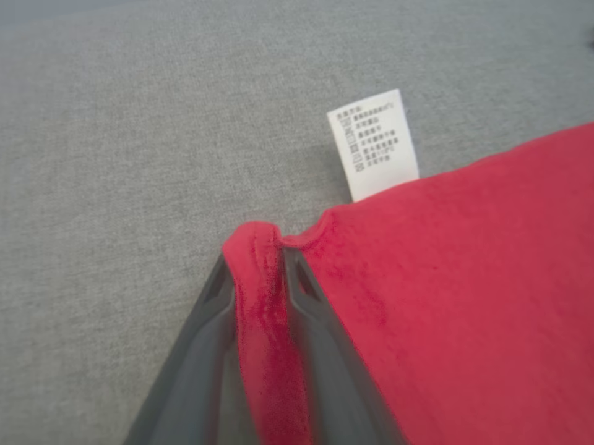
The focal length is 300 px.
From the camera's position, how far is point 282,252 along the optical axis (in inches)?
3.79

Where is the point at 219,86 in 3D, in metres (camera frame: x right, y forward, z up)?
(-0.036, 0.138, 0.064)

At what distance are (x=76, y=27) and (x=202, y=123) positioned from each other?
0.12 m

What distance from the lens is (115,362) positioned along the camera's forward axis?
85 mm

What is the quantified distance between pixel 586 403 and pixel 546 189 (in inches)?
2.76

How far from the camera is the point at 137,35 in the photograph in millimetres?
156

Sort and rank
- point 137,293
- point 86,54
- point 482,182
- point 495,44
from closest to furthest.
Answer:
point 137,293, point 482,182, point 86,54, point 495,44

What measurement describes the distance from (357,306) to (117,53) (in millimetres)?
168

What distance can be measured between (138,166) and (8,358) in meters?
0.07

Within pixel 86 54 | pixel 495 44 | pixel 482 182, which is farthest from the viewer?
pixel 495 44

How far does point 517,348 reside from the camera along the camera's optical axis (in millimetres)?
94

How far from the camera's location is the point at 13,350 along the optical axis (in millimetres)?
82

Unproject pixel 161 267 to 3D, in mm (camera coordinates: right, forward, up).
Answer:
(-45, 98, -15)

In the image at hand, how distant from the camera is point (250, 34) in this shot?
16.0 cm

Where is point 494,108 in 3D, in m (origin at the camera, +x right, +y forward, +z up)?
(0.092, 0.147, 0.053)

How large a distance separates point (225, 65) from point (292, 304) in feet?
0.41

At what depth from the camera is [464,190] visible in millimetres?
115

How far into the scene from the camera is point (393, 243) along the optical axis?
0.10m

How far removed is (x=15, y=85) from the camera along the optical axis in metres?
0.13

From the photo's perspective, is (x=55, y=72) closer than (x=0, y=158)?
No

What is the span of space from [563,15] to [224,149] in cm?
25.2

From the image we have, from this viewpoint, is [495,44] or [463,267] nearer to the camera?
[463,267]

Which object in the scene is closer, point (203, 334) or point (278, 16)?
point (203, 334)
